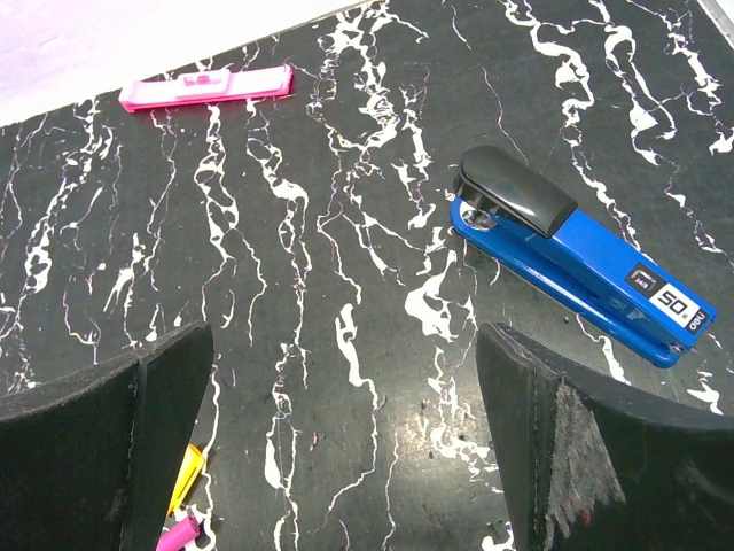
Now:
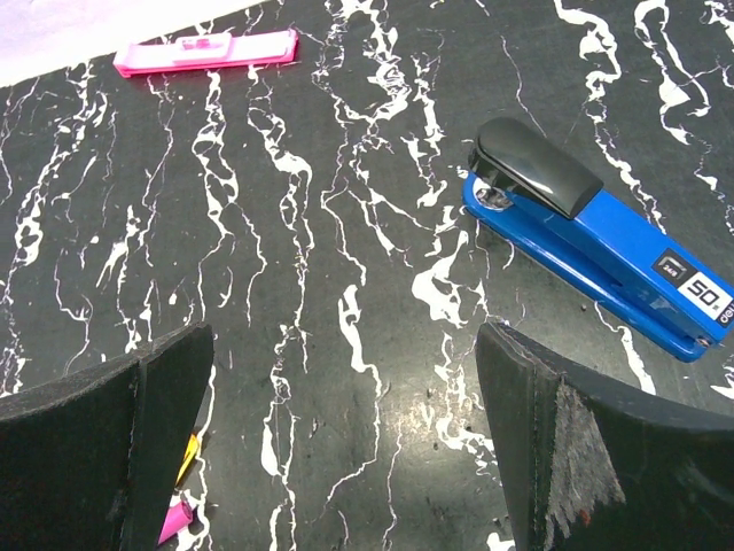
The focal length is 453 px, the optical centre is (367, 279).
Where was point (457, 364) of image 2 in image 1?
[448, 376]
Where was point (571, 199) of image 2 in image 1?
[549, 219]
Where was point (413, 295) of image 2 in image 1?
[406, 312]
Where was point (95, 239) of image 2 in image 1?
[102, 266]
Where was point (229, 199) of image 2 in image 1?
[230, 225]
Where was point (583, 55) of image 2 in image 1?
[558, 84]
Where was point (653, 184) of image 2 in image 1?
[627, 202]
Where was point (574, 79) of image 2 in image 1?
[551, 107]
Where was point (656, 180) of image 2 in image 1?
[630, 199]
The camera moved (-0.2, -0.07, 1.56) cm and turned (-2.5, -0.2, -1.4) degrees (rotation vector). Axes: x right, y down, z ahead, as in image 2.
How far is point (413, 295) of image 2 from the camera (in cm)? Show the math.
In image 1: (406, 312)
Lens distortion: small
Without the rotation = (406, 312) rotated by (2.5, 0.2, 1.4) degrees = (407, 293)
Parallax in x = 407 - 413 = -6 px, too small to triangulate
Depth by eye ≈ 26.3 cm
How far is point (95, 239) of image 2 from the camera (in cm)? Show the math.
In image 1: (102, 266)
Lens distortion: small
Without the rotation = (102, 266) rotated by (2.5, 0.2, 1.4) degrees = (104, 240)
Parallax in x = 104 - 95 = 9 px, too small to triangulate
Depth by eye ≈ 33.1 cm
